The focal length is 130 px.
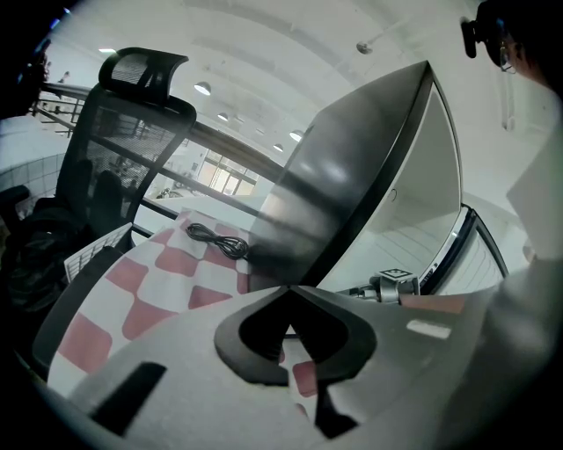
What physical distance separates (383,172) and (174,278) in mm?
344

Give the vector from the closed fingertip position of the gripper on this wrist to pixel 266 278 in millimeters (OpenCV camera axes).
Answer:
(-37, 34, 93)

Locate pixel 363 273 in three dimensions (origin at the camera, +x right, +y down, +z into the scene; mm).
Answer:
(300, 190, 442)

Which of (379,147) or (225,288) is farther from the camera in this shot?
(225,288)

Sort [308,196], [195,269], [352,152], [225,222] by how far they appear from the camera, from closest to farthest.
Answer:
[352,152] → [308,196] → [195,269] → [225,222]

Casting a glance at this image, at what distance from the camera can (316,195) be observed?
0.163m

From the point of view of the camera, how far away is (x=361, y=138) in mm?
132

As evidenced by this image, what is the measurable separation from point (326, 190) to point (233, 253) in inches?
11.99

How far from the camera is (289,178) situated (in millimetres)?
288

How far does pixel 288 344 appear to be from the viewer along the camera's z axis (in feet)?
0.685

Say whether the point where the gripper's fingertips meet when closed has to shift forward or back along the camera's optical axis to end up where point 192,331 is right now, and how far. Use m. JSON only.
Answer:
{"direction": "back", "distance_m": 0.064}

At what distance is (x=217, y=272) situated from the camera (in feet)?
0.928

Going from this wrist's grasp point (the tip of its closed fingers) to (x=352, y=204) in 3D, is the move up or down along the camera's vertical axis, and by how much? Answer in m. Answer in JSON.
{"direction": "up", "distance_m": 0.071}

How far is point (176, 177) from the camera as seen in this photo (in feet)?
1.580

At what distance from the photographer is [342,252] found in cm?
12.4

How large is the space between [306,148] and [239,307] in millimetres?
309

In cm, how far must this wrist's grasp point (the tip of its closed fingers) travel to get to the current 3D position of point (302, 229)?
7.1

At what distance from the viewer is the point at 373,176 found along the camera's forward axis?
3.94 inches

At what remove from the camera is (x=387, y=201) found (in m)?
0.393

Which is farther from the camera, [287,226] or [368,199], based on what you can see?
[287,226]

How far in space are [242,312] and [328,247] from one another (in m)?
0.089

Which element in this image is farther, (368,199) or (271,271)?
(271,271)

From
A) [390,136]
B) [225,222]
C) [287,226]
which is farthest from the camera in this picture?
[225,222]

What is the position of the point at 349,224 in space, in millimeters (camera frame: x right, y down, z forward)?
(59, 1, 112)

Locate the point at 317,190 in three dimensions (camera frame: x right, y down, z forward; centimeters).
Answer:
(4.2, -4.3, 16.5)

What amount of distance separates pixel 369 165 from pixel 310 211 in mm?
84

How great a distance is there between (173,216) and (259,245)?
1.714ft
